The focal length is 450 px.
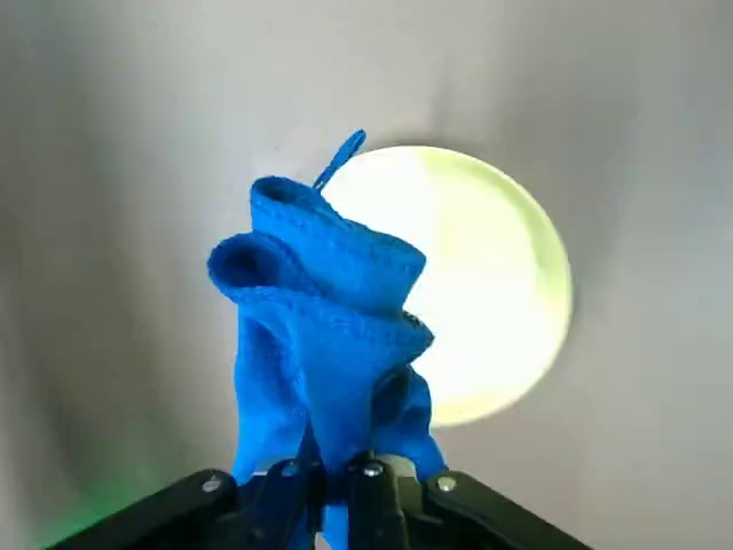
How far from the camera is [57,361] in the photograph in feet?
1.254

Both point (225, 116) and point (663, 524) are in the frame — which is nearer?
point (225, 116)

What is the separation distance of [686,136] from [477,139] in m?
0.106

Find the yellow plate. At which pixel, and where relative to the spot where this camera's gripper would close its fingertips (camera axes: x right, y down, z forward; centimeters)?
(493, 298), offset (8.5, -4.1, 11.7)

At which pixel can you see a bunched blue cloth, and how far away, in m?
(326, 332), 0.118 m

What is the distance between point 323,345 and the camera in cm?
11.9

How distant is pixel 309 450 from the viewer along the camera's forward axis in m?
0.120

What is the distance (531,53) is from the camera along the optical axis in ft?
0.759

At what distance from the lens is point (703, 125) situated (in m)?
0.225

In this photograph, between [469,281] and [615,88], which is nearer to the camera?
[615,88]

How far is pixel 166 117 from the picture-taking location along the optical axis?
28.8 centimetres

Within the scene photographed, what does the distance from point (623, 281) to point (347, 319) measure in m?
0.210

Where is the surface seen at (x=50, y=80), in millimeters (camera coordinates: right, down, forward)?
(-215, -133, 299)

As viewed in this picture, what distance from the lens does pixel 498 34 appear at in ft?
0.761

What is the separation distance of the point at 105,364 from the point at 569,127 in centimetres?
38.7

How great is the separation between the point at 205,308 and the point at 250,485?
0.802 feet

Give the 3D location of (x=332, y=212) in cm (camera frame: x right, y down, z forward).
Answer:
(-1.0, -1.8, 12.3)

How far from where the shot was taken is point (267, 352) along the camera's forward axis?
142 millimetres

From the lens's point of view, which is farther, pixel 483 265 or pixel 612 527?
pixel 612 527
